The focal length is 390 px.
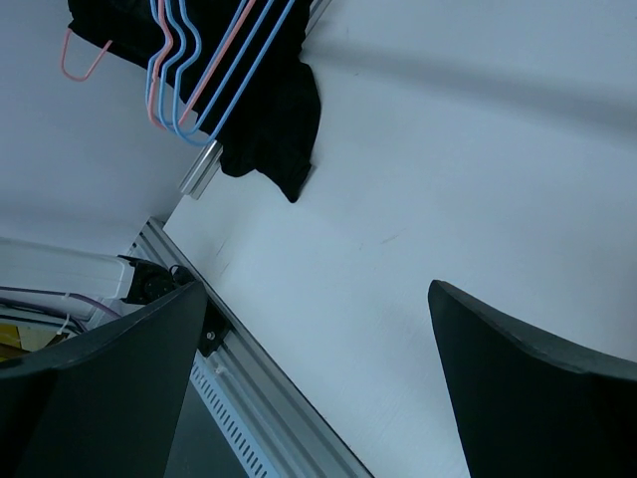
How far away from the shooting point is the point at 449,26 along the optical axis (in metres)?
0.584

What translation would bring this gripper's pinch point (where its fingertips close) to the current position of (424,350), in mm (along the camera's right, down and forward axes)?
(121, 103, 291)

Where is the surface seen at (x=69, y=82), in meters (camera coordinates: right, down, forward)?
(-0.441, -0.285, 0.676)

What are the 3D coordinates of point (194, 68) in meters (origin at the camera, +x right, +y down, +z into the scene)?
(-0.195, -0.274, 0.600)

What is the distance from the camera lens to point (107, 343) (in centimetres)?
8.7

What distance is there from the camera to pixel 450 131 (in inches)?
20.47

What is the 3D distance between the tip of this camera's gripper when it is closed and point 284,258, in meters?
0.464

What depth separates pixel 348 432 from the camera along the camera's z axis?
457 mm

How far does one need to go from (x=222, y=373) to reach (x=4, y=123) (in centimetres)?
55.6

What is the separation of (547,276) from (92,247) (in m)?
0.859

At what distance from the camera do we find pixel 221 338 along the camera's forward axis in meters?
0.622

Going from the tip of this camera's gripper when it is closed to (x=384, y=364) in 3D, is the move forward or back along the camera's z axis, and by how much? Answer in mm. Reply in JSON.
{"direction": "forward", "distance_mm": 312}

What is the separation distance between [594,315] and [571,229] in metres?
0.090

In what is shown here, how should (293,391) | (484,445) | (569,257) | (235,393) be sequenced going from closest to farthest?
(484,445) < (569,257) < (293,391) < (235,393)

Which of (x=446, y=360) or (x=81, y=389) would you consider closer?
(x=81, y=389)

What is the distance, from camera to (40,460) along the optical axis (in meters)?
0.067

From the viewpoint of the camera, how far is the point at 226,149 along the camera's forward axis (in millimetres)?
759

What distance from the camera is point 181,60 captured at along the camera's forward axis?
1.905 feet

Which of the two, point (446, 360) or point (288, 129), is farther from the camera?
point (288, 129)

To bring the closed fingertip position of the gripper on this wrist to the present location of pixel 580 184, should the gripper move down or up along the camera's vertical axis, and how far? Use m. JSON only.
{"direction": "up", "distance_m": 0.081}

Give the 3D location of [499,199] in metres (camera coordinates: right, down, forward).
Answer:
(0.210, -0.052, 0.452)

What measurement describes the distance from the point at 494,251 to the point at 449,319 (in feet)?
1.122

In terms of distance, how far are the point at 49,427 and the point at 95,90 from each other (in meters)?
0.800

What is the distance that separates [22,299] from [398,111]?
820mm

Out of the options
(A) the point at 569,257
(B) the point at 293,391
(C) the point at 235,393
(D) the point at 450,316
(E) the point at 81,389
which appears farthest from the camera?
(C) the point at 235,393

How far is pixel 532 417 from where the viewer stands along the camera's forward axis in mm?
78

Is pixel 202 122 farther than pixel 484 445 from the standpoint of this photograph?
Yes
